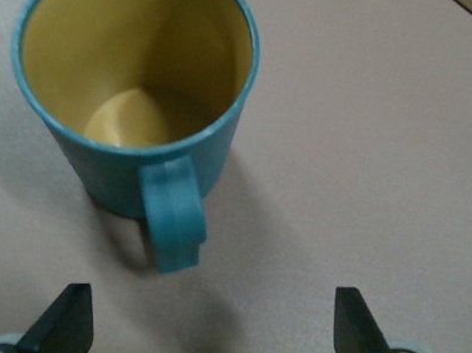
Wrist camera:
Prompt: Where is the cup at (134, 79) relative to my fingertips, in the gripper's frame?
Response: 4.7 centimeters to the left; 8.9 centimeters up; 8.5 centimeters forward

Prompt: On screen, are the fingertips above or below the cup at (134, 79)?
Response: below

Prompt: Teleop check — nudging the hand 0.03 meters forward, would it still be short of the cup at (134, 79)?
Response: yep

